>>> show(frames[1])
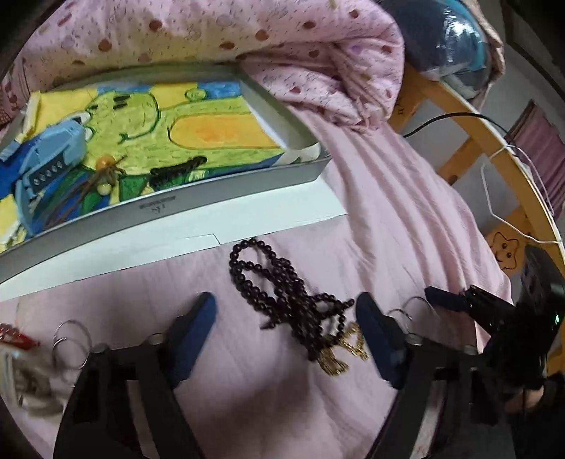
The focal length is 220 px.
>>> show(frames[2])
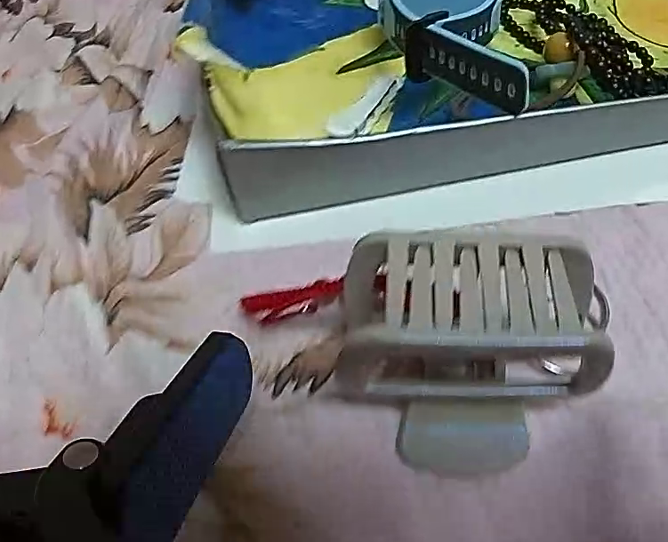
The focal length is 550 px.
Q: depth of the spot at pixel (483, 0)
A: Its depth is about 20.8 cm.
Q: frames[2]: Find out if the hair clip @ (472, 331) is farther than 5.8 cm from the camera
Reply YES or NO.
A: YES
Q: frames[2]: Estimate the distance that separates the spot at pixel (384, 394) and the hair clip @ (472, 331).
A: It's about 4.7 cm.
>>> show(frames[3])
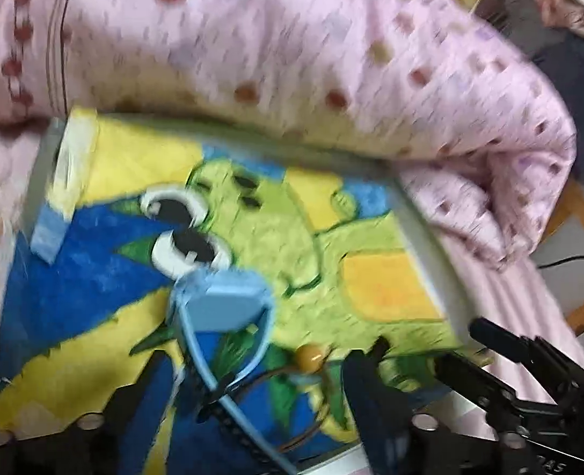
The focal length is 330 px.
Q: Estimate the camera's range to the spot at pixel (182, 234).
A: 21.7 cm, roughly.
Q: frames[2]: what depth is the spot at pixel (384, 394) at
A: The spot at pixel (384, 394) sits about 14.3 cm away.
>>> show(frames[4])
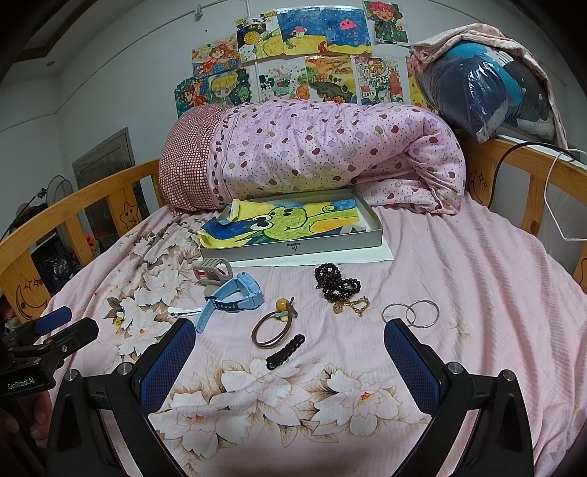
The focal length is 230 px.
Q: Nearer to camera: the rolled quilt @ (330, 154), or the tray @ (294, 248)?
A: Should be the tray.
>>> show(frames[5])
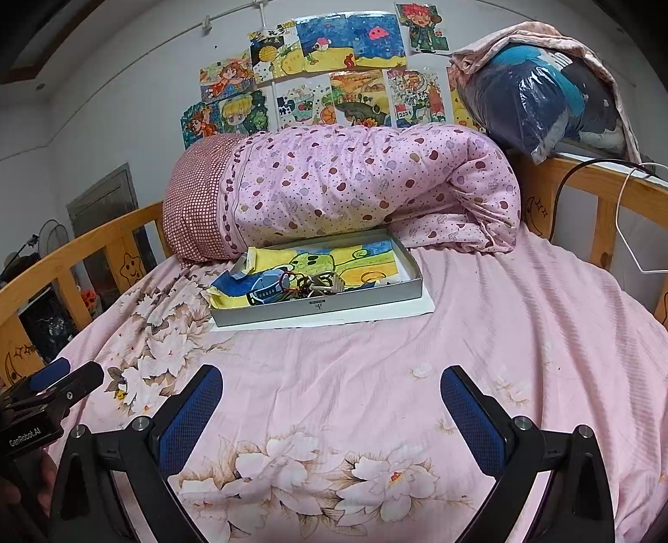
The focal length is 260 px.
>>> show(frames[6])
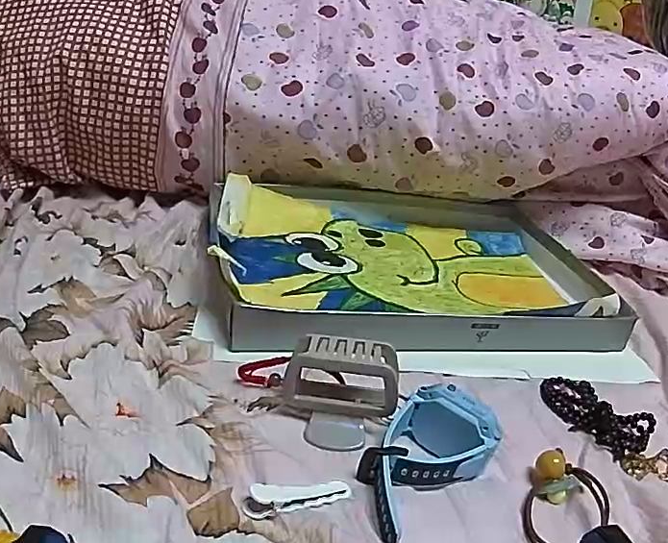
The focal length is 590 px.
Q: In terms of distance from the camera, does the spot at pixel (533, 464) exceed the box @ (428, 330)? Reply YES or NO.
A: NO
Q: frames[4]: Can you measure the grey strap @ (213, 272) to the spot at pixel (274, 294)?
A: Best guess: 10.4 cm.
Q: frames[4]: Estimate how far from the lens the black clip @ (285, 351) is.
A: The black clip @ (285, 351) sits about 23.4 cm away.
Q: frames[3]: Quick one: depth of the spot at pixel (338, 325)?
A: Its depth is about 23.2 cm.
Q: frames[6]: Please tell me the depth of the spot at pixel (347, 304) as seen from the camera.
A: I'd say 46.2 cm.
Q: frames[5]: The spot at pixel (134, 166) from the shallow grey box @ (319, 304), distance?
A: Approximately 159.5 cm.
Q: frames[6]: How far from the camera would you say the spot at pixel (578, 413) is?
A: About 36.7 cm from the camera.
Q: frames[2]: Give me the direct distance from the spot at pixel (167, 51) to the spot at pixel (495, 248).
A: It comes to 20.3 cm.
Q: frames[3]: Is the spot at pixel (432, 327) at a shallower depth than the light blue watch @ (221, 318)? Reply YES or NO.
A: NO
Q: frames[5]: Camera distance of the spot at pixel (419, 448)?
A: Estimated at 17.2 cm.
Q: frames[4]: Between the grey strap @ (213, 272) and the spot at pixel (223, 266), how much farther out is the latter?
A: 6.2 cm.
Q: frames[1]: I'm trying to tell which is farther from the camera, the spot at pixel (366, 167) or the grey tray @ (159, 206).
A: Farther: the spot at pixel (366, 167)
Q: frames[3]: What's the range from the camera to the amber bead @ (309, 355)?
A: Estimated at 18.0 cm.
